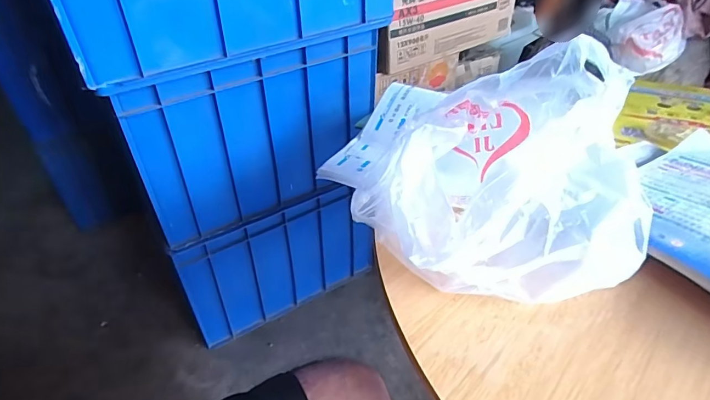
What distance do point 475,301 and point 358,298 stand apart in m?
0.691

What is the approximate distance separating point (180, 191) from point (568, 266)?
59.6 cm

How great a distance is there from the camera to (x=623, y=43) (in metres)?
1.429

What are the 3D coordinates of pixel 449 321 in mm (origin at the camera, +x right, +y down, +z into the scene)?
(84, 111, 399)

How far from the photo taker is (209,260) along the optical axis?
31.71 inches

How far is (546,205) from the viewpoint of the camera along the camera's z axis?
14.96 inches

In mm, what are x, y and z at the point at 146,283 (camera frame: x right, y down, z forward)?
(-558, 223, 1087)

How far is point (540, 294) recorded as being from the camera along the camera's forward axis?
1.324ft

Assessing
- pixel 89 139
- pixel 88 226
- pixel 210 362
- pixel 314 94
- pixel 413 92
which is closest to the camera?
pixel 413 92

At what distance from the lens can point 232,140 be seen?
73.4cm

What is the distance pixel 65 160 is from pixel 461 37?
1.125 m

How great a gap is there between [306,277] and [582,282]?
2.370ft

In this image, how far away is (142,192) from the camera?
118.5 centimetres

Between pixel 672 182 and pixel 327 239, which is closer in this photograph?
pixel 672 182

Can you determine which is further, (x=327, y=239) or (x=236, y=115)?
(x=327, y=239)

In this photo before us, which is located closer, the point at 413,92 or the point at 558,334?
the point at 558,334

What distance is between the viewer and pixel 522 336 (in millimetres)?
391

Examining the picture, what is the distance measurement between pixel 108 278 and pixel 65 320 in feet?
0.478

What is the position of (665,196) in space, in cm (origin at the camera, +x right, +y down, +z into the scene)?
(34.6, -0.4, 51.7)

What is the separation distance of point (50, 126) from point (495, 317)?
1227 mm

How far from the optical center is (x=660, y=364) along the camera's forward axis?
0.378 m

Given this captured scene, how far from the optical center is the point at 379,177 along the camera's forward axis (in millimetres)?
497

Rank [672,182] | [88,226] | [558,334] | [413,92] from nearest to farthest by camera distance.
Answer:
[558,334] → [672,182] → [413,92] → [88,226]
